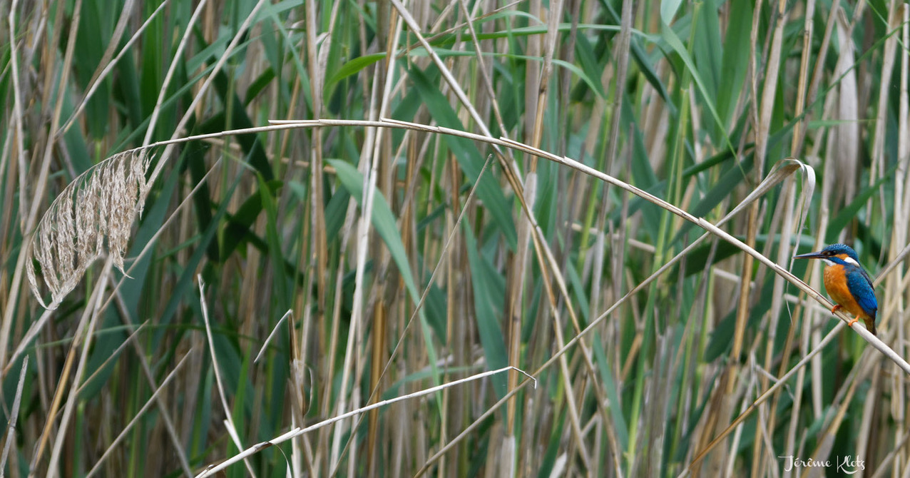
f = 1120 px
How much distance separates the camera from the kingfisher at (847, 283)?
Seen from the camera, the kingfisher at (847, 283) lies at a depth of 1.57m.
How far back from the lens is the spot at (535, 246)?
The spot at (535, 246) sits 1.54m from the camera.
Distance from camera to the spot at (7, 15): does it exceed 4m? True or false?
false
